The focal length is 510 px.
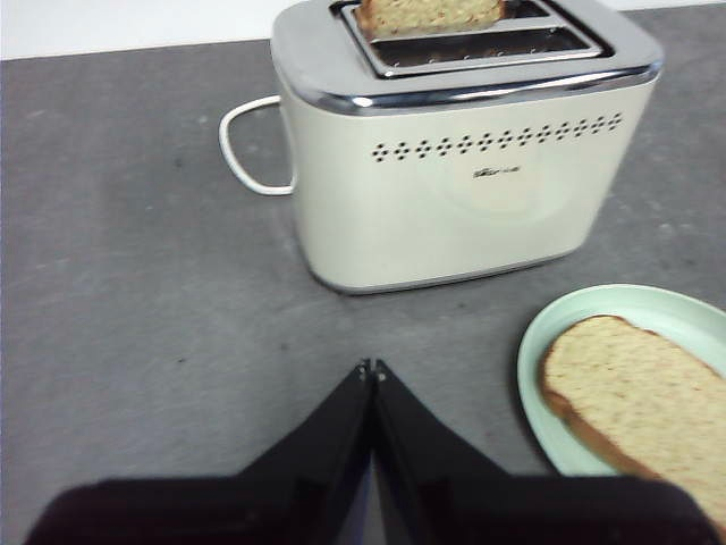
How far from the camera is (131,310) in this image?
412mm

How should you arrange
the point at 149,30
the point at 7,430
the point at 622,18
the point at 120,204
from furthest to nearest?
the point at 149,30 → the point at 120,204 → the point at 622,18 → the point at 7,430

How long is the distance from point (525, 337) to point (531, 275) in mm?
92

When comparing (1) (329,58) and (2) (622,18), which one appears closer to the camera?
(1) (329,58)

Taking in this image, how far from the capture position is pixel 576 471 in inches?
12.88

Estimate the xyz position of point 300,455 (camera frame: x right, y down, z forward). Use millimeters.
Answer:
(-12, 30, 84)

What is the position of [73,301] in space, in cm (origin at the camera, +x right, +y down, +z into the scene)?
(-24.0, 2.3, 41.7)

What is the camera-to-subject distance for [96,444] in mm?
339

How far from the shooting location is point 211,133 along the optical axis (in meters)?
0.585

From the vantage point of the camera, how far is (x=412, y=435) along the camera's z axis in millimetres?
91

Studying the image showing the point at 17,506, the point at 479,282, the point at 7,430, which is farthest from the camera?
the point at 479,282

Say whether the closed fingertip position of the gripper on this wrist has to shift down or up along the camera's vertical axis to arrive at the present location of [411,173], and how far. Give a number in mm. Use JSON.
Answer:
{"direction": "up", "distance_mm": 90}

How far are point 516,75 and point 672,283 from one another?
10.06 inches

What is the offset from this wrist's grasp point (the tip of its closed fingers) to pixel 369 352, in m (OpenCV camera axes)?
(-0.002, 0.033, 0.258)

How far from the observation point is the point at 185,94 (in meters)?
0.639

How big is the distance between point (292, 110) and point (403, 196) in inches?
3.50

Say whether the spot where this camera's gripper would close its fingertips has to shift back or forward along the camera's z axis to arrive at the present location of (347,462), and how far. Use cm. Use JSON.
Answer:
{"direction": "back", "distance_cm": 4.3}

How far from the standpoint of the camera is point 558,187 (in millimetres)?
367

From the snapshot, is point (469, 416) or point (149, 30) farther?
point (149, 30)

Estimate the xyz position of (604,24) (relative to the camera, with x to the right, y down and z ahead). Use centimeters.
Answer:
(16.1, -17.2, 35.8)

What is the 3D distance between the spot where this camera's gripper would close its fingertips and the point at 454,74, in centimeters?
22.9

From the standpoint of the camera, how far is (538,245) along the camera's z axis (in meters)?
0.413

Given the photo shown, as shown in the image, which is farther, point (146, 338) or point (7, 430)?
point (146, 338)

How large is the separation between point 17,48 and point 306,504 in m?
0.821

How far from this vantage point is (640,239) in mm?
482

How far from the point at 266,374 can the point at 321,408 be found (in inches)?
11.26

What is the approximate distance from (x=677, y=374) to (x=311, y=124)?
297mm
